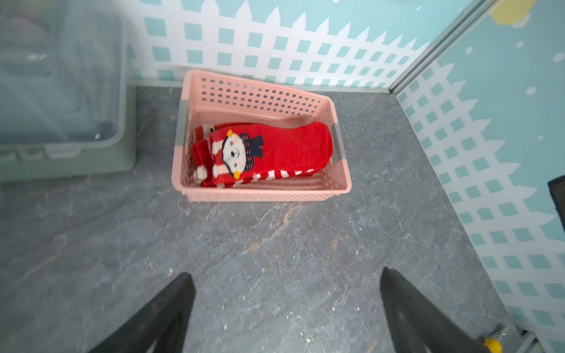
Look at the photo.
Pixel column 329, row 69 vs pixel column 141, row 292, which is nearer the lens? Pixel column 141, row 292
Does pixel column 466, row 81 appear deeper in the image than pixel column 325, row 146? Yes
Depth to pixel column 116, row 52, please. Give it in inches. 10.4 inches
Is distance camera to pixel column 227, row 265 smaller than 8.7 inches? No
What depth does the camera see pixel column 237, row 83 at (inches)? 15.1 inches
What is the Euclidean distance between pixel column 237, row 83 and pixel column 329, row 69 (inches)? 12.3 inches
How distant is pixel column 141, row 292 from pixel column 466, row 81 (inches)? 33.7 inches
